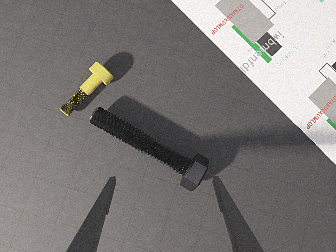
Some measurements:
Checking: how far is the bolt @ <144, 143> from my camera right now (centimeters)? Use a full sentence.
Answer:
The image puts the bolt @ <144, 143> at a depth of 19.4 cm.
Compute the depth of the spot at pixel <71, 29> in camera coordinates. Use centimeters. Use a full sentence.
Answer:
From where the picture was taken, the spot at pixel <71, 29> is about 22.2 cm away.
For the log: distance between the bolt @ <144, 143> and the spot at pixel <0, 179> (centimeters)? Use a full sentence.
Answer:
The bolt @ <144, 143> and the spot at pixel <0, 179> are 12.1 cm apart.
